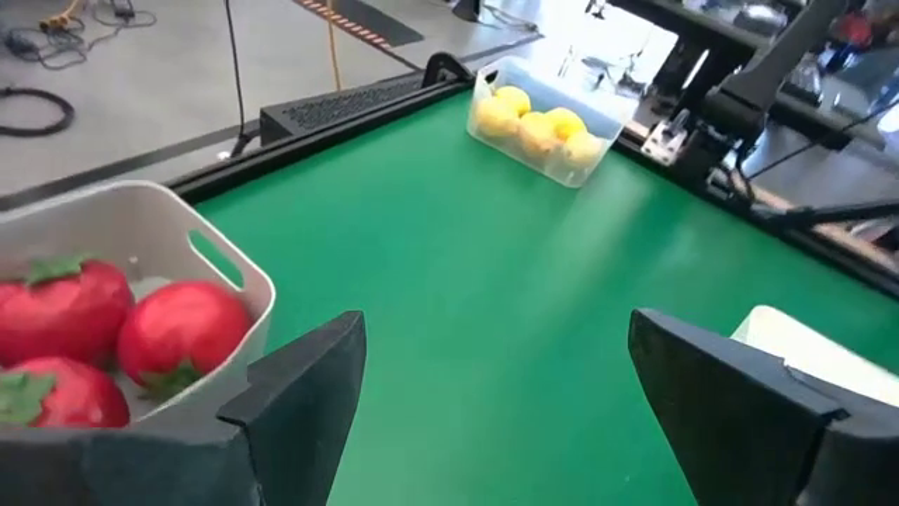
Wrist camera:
From the jaws, how far left or right is the round red tomato at (58, 392)?
A) left 19.2 cm
B) right 19.2 cm
Answer:
A
Along the approach axis, how far is the round red tomato at (58, 392) ahead of the jaws?
A) 28.4 cm
B) 3.9 cm
C) 14.7 cm
D) 7.6 cm
Answer:
D
